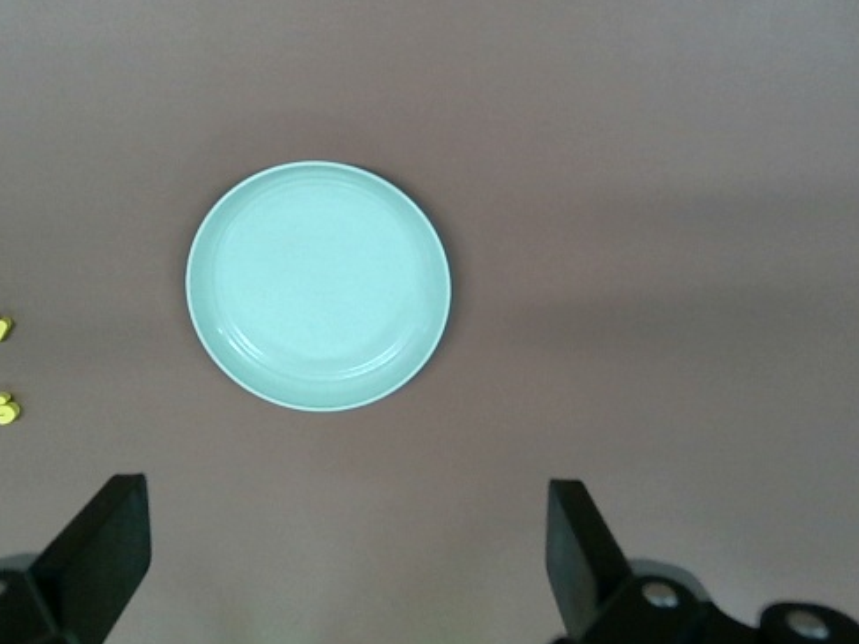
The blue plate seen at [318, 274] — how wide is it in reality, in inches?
7.8 in
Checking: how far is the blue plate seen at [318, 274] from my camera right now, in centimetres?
53.0 cm
